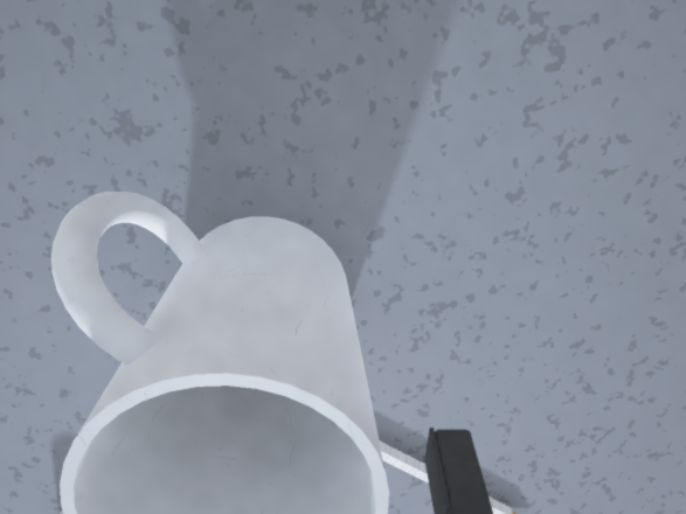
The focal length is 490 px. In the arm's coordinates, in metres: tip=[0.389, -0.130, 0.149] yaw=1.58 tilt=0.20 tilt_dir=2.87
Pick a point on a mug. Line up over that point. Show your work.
Mug: pixel (222, 437)
Going straight down, the gripper lands at: (249, 268)
Offset right in the picture: about -0.009 m
Offset up in the picture: about -0.048 m
Picture right, in the arm's axes = (cos(yaw), sin(yaw)) = (cos(1.58), sin(1.58)) = (-0.009, 1.000)
Picture up, in the arm's axes = (-sin(yaw), cos(yaw)) = (-1.000, -0.009)
Move = offset right * picture right + offset up * picture up = -0.009 * (-0.009, 1.000) + (-0.048) * (-1.000, -0.009) = (0.048, -0.009) m
Goal = tip + move = (0.389, -0.130) + (0.048, -0.009) = (0.437, -0.139) m
Distance to move = sqrt(0.048^2 + (-0.009)^2) = 0.049 m
Lined up before the move (within 0.02 m)? 0.049 >= 0.02, so no
